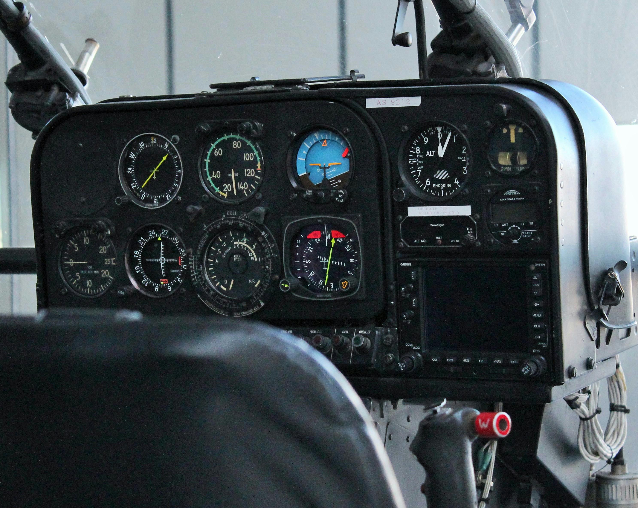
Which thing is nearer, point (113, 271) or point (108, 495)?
point (108, 495)

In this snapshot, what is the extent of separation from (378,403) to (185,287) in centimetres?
55

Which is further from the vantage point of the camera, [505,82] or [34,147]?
[34,147]

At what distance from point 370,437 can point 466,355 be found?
1.24 m

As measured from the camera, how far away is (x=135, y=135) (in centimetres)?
214

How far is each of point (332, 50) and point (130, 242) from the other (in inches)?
46.7

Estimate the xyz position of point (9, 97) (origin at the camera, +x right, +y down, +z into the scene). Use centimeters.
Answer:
(-126, -64, 359)

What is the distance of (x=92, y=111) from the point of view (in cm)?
218

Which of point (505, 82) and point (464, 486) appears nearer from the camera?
point (464, 486)

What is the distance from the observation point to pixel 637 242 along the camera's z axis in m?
2.19

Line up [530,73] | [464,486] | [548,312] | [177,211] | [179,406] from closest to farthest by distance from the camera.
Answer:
[179,406]
[464,486]
[548,312]
[177,211]
[530,73]

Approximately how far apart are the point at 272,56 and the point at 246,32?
0.14 meters

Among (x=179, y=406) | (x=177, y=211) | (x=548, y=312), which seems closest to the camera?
(x=179, y=406)

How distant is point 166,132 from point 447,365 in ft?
2.83

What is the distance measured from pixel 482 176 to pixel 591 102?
38 cm

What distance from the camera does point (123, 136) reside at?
216 cm

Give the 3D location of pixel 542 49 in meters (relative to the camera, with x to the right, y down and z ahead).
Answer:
(0.69, -0.63, 2.71)

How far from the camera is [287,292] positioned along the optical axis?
2.03m

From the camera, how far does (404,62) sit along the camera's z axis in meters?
2.90

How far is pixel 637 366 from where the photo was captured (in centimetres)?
271

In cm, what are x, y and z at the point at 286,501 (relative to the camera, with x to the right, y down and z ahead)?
(-2, 18, 64)

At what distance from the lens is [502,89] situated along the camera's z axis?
182cm

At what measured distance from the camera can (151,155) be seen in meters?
2.14
